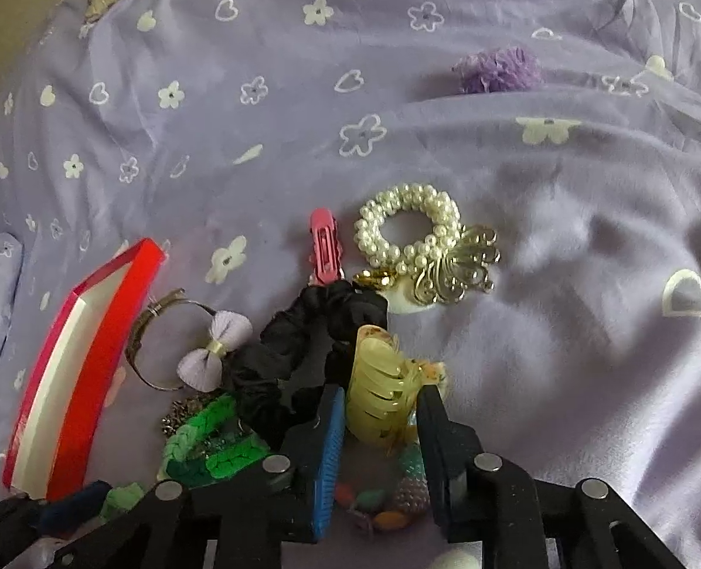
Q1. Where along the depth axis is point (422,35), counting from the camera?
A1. Its depth is about 14.2 inches.

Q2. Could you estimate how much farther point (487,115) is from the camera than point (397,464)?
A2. Approximately 4.4 inches.

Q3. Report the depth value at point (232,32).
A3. The camera is 16.1 inches from point (232,32).

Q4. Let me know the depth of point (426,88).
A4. 12.3 inches or so.

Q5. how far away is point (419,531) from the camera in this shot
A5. Somewhere near 3.6 inches.

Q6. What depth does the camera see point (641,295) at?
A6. About 4.4 inches from the camera.

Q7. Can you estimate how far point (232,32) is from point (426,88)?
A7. approx 12.5 inches

